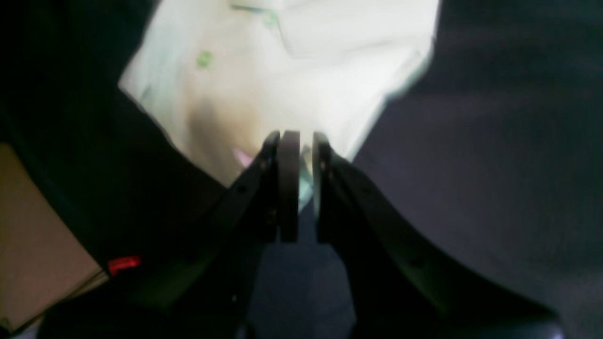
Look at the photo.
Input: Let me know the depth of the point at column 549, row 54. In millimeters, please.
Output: around 197 millimeters
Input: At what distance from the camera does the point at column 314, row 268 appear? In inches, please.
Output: around 9.0 inches
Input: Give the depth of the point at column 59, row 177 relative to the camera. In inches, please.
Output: around 10.5 inches
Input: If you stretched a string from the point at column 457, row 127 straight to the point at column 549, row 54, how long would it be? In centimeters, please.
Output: around 8.6 centimeters
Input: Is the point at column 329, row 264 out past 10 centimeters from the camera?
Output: yes
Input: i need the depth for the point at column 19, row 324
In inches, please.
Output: around 11.1 inches
